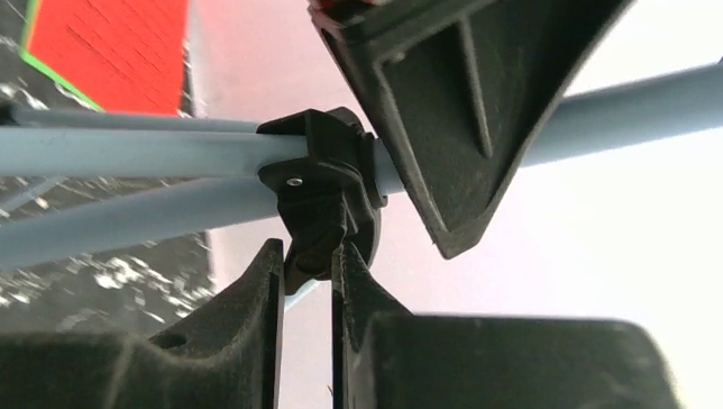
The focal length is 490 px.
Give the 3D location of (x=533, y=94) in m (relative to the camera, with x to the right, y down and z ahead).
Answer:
(0.045, -0.029, 0.128)

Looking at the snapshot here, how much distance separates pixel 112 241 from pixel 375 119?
0.108 meters

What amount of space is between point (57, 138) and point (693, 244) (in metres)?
0.624

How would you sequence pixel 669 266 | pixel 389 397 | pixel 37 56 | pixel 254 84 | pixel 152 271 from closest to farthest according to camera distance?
pixel 389 397, pixel 37 56, pixel 152 271, pixel 669 266, pixel 254 84

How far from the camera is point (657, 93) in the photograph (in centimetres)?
14.3

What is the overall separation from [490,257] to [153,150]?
0.514m

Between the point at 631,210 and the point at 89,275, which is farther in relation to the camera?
the point at 631,210

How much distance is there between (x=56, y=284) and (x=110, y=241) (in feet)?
0.862

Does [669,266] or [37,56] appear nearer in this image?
[37,56]

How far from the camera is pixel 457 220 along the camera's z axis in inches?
5.73

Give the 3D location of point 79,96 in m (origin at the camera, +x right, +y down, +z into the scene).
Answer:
(-0.261, -0.100, 0.430)

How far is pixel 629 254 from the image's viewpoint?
0.564 meters

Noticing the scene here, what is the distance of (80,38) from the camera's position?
1.456 ft

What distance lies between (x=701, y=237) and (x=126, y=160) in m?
0.614

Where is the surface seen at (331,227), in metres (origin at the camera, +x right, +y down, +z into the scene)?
(-0.009, 0.007, 0.141)

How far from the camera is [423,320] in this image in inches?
1.38

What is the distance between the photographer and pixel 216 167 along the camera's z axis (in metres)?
0.132

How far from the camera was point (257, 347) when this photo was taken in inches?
2.84

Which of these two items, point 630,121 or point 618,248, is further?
point 618,248

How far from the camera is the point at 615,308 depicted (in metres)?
0.562

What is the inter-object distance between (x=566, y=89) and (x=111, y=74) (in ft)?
1.586

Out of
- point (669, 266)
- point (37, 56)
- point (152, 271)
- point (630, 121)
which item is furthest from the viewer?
point (669, 266)

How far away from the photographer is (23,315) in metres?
0.340
